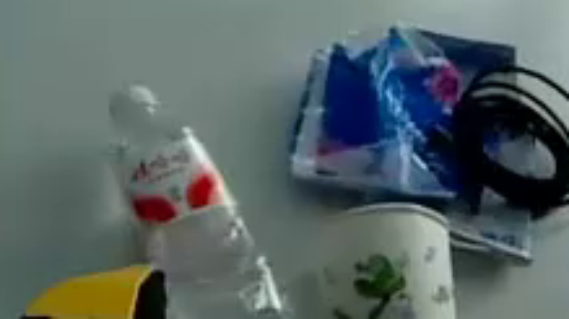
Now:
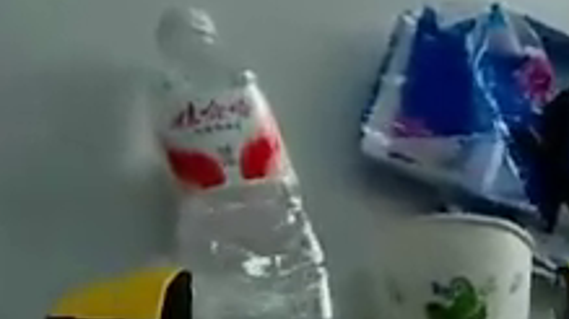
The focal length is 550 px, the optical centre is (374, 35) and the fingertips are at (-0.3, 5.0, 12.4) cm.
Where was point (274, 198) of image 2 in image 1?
[218, 220]
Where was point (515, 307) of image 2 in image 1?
[434, 273]
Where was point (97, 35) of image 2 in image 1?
[61, 123]
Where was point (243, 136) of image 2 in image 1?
[186, 177]
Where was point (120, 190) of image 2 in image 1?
[103, 244]
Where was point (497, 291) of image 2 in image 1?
[412, 262]
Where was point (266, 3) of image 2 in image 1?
[200, 69]
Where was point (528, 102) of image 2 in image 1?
[440, 105]
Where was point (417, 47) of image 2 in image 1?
[330, 80]
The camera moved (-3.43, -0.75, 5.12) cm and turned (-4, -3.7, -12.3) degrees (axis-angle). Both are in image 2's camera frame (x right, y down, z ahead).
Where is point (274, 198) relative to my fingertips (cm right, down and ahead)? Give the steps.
In image 1: (218, 220)
Lens distortion: too large to triangulate
Depth by eye ≈ 19.7 cm
Right of the camera ≈ -3.8 cm
Down from the camera ≈ 6.1 cm
Offset = (right, down, depth) − fingertips = (-3.8, 6.1, 19.7) − (-0.3, 5.0, 12.4) = (-3.5, 1.1, 7.3) cm
Is that point where the fingertips would close? no
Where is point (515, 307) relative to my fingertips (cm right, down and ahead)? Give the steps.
In image 1: (434, 273)
Lens distortion: too large to triangulate
Depth by eye ≈ 19.0 cm
Right of the camera ≈ 5.5 cm
Down from the camera ≈ 10.6 cm
Offset = (right, down, depth) − fingertips = (5.5, 10.6, 19.0) − (-0.3, 5.0, 12.4) = (5.8, 5.6, 6.6) cm
Is that point where the fingertips would close? no
